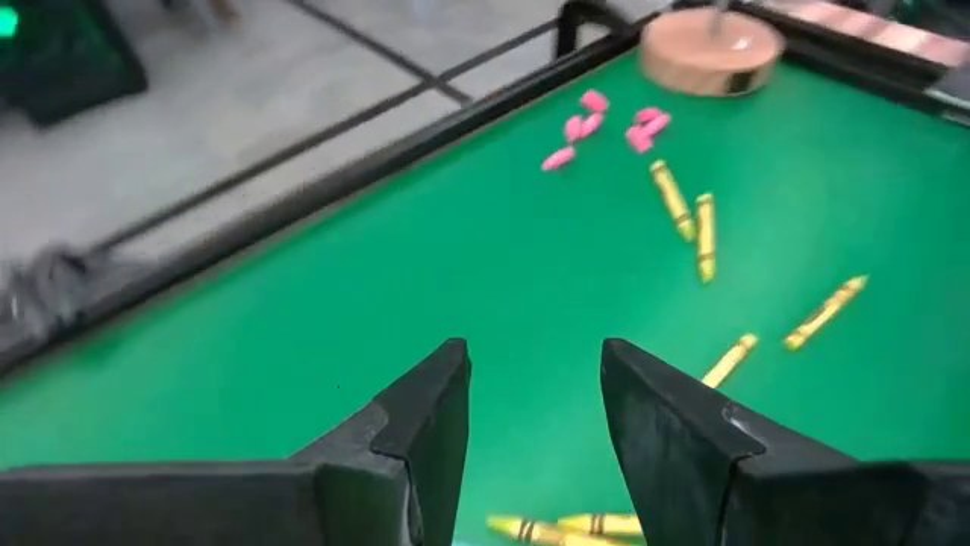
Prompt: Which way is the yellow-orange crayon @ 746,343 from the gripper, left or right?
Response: right

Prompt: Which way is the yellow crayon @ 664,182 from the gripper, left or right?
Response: right

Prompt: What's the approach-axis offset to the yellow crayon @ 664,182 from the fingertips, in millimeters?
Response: about 336 millimeters

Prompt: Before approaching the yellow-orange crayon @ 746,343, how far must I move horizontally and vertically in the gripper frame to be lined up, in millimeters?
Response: right by 160 millimeters, down by 96 millimeters

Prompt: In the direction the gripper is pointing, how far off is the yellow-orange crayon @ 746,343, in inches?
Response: about 7.6 inches

